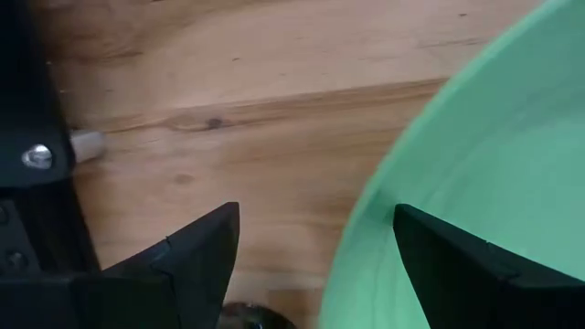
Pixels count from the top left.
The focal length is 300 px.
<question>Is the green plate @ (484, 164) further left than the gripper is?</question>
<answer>no</answer>
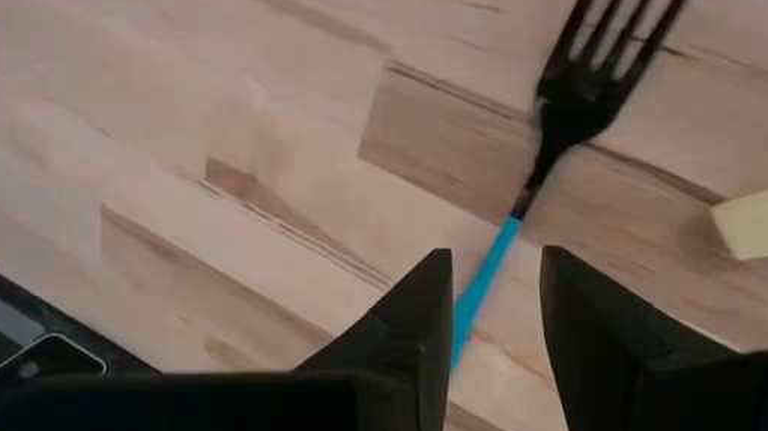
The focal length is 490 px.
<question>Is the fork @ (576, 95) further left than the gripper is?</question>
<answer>no</answer>
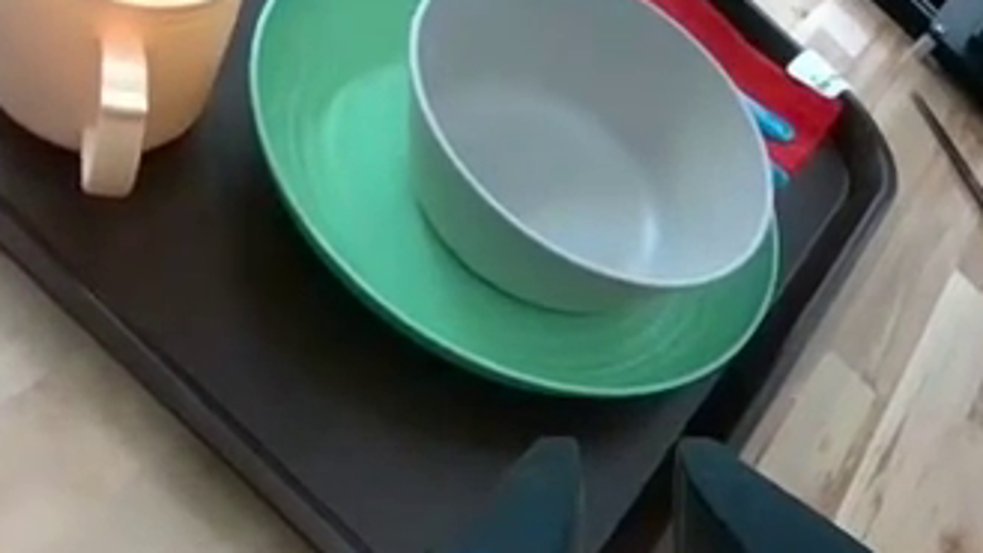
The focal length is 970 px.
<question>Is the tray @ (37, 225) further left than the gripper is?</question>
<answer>yes</answer>
